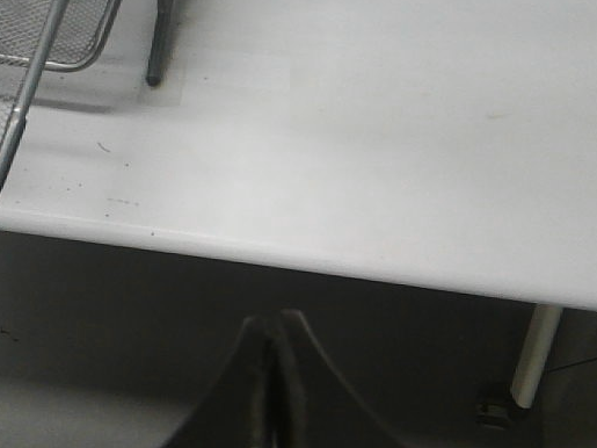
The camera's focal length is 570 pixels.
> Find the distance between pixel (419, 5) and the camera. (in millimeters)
approximately 438 millimeters
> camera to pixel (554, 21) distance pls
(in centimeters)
approximately 44.2 centimeters
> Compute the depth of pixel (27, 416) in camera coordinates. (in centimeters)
approximately 103.5 centimeters
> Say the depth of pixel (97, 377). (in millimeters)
approximately 1065 millimeters
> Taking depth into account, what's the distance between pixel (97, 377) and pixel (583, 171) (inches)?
approximately 36.7 inches
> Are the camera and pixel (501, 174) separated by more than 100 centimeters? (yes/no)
no
